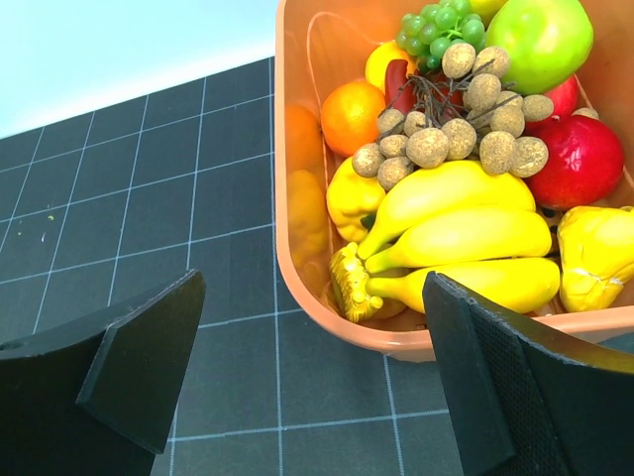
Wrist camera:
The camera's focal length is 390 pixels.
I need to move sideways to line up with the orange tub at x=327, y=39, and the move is 1.1cm right.
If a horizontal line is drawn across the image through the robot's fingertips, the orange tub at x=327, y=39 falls above it.
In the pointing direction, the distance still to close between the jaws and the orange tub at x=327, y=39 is 35.4cm.
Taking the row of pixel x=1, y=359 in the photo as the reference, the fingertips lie above it.
